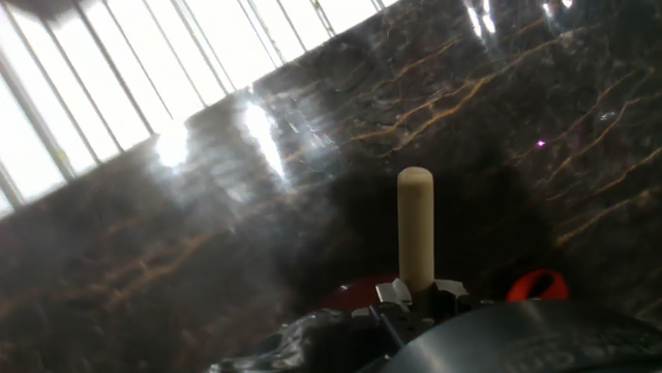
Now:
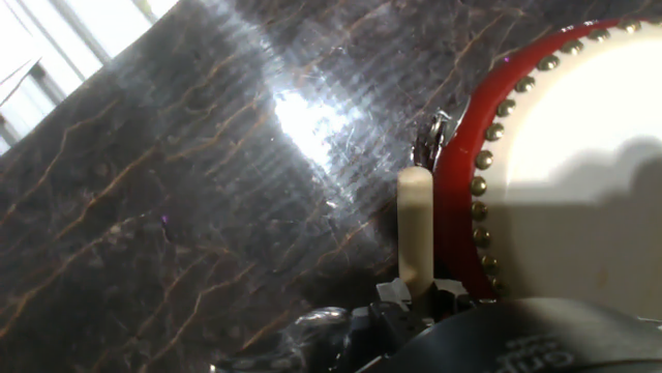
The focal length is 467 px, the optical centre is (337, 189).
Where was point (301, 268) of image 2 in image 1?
out of view
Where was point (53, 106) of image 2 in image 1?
out of view
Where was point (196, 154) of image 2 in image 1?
[84, 300]
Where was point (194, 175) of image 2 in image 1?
[80, 318]
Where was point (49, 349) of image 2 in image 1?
out of view
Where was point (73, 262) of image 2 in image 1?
out of view
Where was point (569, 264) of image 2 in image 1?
out of view
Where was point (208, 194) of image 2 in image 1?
[90, 336]
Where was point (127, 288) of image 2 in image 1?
out of view
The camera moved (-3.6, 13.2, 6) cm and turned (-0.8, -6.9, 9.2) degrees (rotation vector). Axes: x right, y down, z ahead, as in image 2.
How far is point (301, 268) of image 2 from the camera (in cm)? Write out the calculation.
Match in image 1: out of view, so can't triangulate
Depth ≈ 32.9 cm
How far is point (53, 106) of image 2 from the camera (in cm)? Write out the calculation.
Match in image 1: out of view, so can't triangulate
Depth ≈ 32.9 cm
